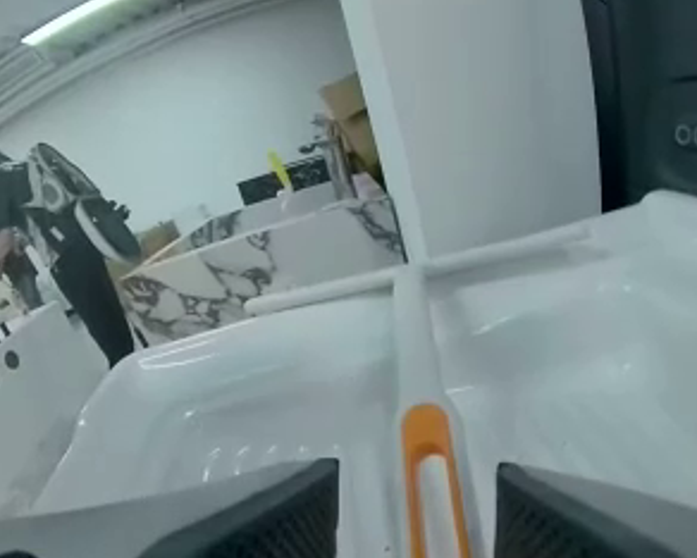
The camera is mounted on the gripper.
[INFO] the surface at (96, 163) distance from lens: 368.6 centimetres
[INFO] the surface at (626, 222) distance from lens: 22.6 centimetres
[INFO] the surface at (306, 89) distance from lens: 354.7 centimetres
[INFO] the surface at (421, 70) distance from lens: 32.1 centimetres
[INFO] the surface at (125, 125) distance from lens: 359.1 centimetres
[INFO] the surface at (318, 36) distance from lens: 339.5 centimetres
